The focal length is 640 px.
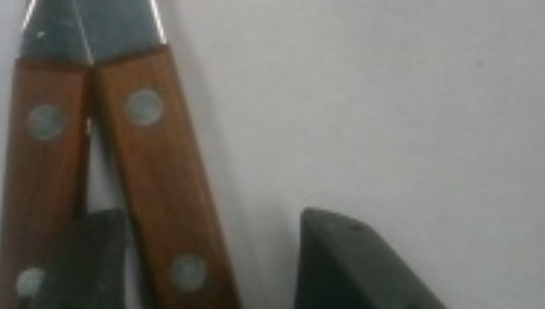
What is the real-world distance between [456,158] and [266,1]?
4.4cm

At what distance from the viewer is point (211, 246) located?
4.22 inches

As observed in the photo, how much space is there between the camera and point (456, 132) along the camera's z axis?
12.3 cm

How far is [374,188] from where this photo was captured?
119 mm

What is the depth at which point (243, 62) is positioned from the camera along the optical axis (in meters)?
0.116

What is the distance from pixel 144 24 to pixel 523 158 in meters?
0.072

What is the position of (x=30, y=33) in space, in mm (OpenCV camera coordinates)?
(-43, -22, 109)

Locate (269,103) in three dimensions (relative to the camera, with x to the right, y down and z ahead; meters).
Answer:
(-0.001, -0.009, 0.117)

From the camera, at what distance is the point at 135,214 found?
0.104 m

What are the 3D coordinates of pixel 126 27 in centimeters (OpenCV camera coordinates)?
(-2.5, -2.2, 10.9)

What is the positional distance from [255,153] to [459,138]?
37 millimetres

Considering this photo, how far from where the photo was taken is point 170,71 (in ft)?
0.356

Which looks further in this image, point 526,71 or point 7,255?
point 526,71

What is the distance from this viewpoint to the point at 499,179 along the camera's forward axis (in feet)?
0.406

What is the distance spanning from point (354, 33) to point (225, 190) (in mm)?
36

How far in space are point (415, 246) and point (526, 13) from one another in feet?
0.152

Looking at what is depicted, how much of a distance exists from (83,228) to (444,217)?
2.61 inches

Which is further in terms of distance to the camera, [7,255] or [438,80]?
[438,80]

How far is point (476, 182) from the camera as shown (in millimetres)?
123

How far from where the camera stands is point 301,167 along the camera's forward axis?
0.117 m

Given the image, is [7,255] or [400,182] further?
[400,182]
